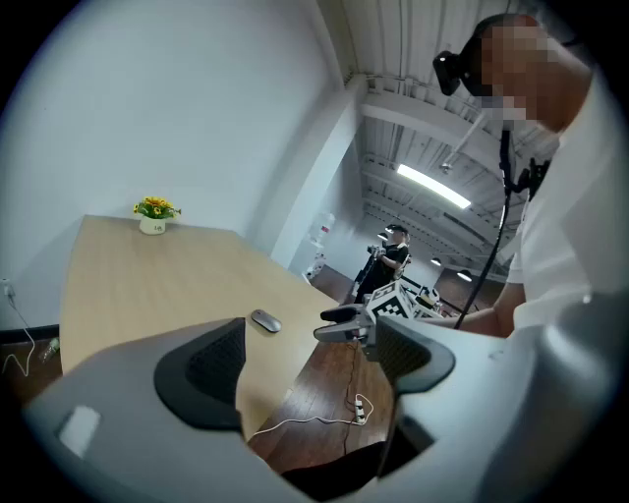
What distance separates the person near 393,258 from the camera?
190 cm
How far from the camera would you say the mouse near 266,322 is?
43 cm
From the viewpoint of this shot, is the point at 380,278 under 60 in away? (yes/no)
no
